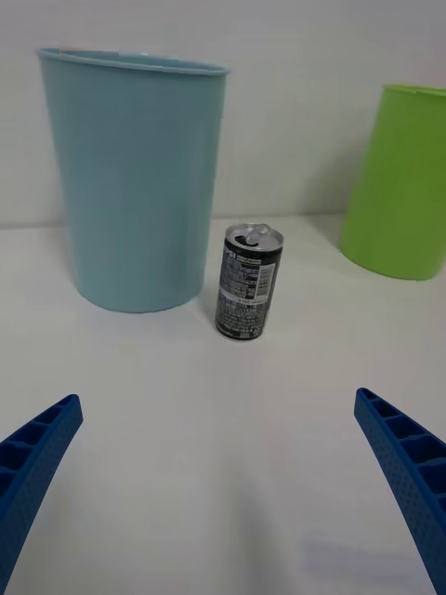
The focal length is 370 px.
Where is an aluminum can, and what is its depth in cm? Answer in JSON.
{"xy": [249, 282], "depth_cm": 31.9}
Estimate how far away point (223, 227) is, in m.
0.585
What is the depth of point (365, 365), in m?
0.345
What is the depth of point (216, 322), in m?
0.368
